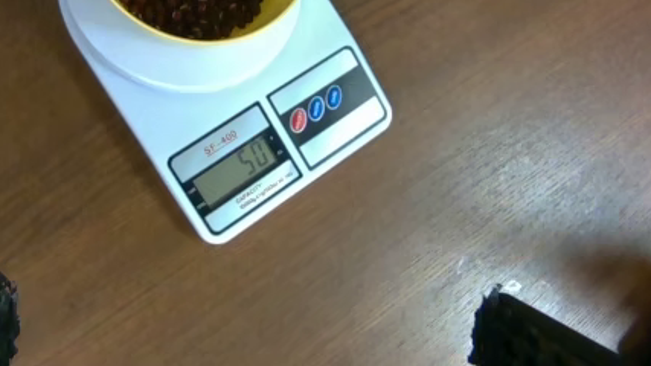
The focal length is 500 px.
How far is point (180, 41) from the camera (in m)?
0.237
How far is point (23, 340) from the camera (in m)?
0.286
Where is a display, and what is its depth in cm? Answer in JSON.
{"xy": [250, 160], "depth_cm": 30.8}
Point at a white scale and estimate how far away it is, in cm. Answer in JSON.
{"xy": [247, 112], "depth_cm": 30.7}
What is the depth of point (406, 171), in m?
0.350
